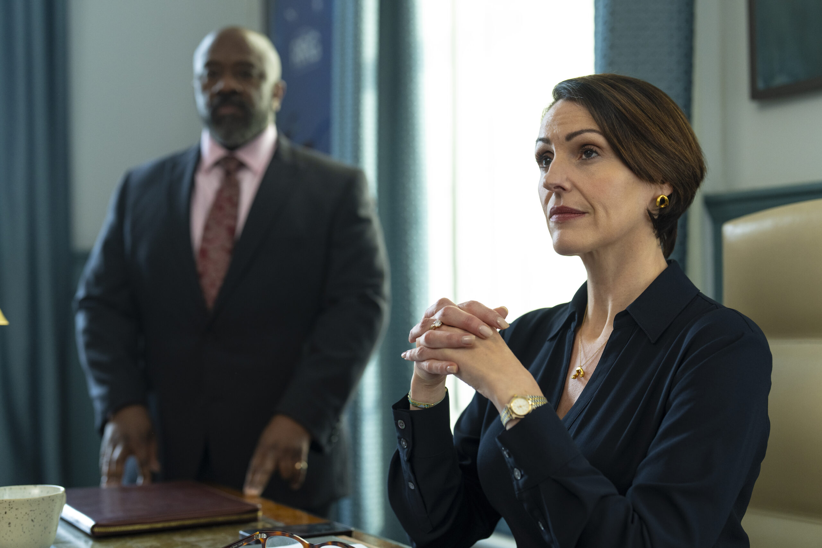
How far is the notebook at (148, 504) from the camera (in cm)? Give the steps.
Edge pixels: (61, 517), (258, 504)
Real size ≈ 32.8 cm
Size in pixels = √((258 − 61)² + (517 − 504)²) = 197 px
Focal length ≈ 1140 px
Depth = focal length × real size ÷ size in pixels = 1140 × 32.8 ÷ 197 = 189.8 cm
